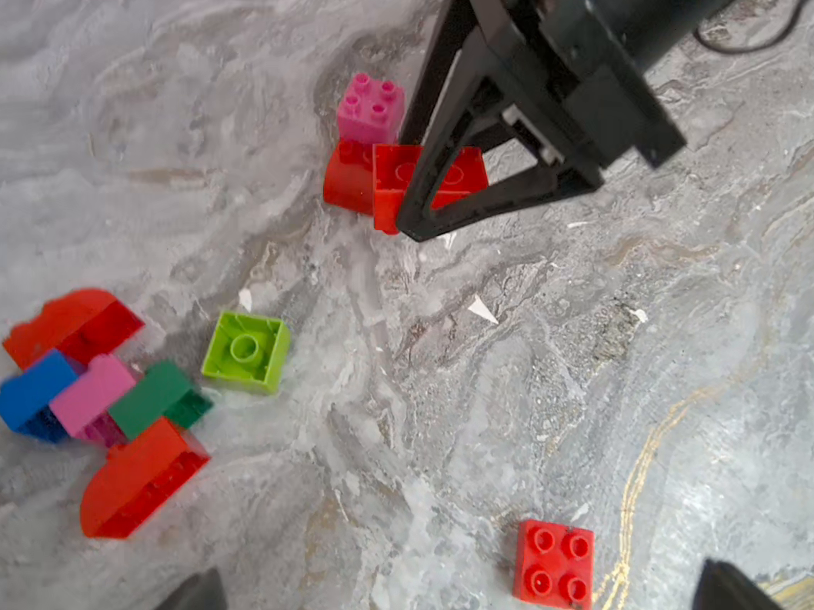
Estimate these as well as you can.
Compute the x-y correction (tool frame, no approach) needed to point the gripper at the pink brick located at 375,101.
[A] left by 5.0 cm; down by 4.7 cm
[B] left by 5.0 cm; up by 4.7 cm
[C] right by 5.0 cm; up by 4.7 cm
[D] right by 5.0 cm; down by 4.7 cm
B
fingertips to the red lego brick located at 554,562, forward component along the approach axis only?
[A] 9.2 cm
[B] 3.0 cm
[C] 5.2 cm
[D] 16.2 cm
A
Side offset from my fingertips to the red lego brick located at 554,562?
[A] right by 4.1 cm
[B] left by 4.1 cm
A
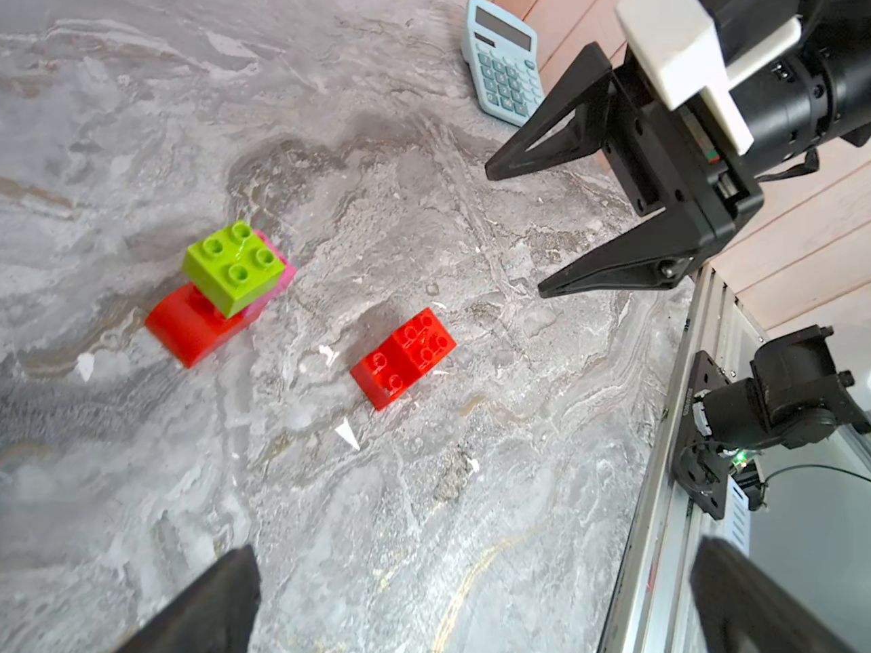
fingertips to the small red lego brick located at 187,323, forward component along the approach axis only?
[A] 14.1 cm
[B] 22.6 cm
A
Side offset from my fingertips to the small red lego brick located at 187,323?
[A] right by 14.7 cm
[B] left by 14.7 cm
B
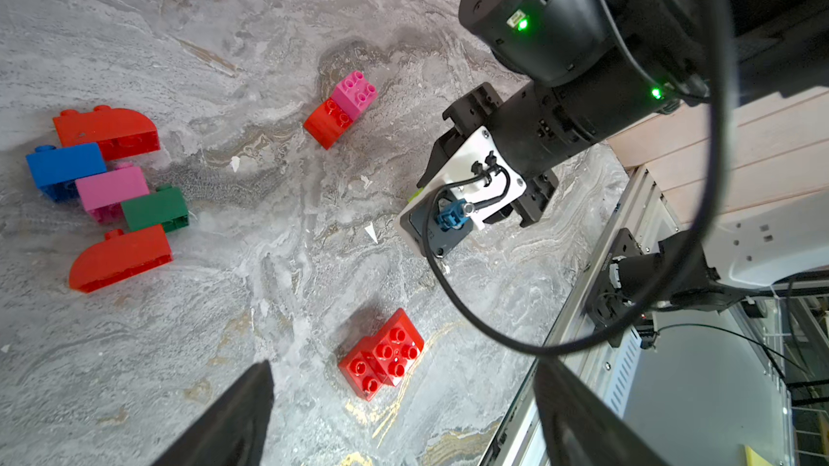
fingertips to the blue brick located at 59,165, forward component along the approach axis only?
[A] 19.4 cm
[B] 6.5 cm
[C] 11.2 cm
C
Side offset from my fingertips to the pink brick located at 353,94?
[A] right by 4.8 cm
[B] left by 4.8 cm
B
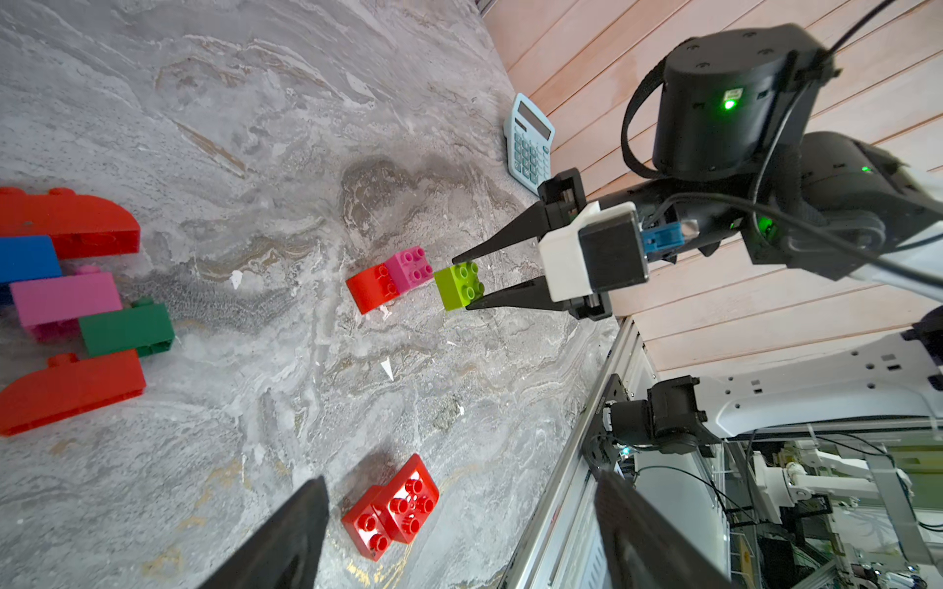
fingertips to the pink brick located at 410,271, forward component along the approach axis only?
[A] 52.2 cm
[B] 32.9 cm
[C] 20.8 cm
C
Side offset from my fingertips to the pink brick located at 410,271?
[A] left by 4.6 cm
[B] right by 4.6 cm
A
